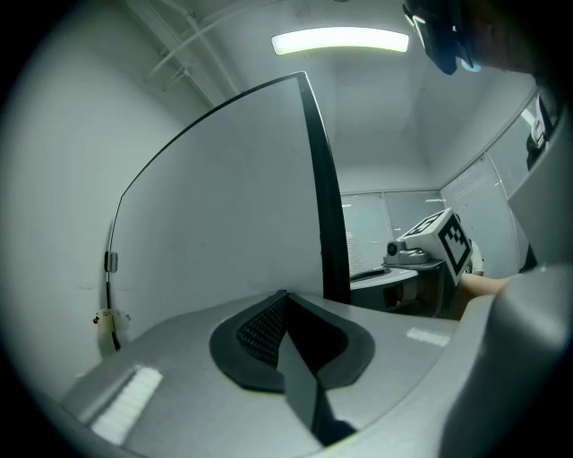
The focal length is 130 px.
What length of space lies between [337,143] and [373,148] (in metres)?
0.729

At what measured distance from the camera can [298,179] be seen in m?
0.125

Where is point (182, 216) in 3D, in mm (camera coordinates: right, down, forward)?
(-164, -18, 181)

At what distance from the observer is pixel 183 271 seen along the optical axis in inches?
6.00

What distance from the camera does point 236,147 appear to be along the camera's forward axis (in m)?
0.170

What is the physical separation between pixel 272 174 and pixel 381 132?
10.856 ft

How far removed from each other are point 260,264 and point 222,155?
0.171m

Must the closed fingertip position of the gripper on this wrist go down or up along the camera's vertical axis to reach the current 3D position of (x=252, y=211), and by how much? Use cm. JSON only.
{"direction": "up", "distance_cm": 7.0}

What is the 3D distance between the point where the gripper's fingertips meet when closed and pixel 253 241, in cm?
5.8

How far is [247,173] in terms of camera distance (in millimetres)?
149

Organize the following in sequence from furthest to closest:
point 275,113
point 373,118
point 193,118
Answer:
point 373,118 > point 193,118 > point 275,113

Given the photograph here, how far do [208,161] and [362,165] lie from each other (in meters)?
2.669

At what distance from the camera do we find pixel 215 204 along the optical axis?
157 mm

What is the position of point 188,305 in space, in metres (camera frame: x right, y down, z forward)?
(-0.135, 0.107, 0.146)

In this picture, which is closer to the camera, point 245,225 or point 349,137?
point 245,225

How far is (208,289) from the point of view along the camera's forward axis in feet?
0.456

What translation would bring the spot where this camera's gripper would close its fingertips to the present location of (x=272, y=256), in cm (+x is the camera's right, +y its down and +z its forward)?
(-2.1, -2.8, 0.6)

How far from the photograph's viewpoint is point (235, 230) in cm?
13.8

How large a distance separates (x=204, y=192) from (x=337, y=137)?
119.94 inches

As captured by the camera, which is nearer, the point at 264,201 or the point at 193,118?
the point at 264,201

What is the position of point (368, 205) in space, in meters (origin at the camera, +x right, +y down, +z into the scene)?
(1.328, -0.366, 1.998)

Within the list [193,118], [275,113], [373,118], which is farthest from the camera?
[373,118]

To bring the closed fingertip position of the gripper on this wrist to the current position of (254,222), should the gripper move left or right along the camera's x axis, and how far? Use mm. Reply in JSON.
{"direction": "left", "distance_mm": 39}

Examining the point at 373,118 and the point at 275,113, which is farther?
the point at 373,118

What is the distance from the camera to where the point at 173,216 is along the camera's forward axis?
0.633ft

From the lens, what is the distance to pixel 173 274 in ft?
0.522

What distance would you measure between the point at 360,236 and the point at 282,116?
2151 millimetres
